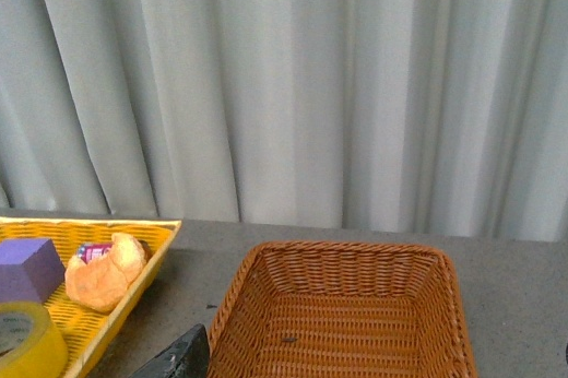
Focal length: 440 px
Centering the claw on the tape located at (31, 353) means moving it 301 mm left and 225 mm down.
